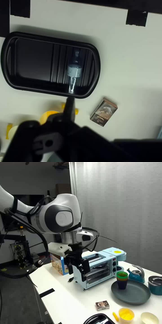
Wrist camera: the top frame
the black tray at pixel (34, 60) major axis length = 25.7 centimetres.
true distance the black tray at pixel (34, 60) to the small box at pixel (104, 112) = 24.2 centimetres.
the small box at pixel (104, 112) long side = 8.0 centimetres.
the small box at pixel (104, 112) physical width = 5.2 centimetres.
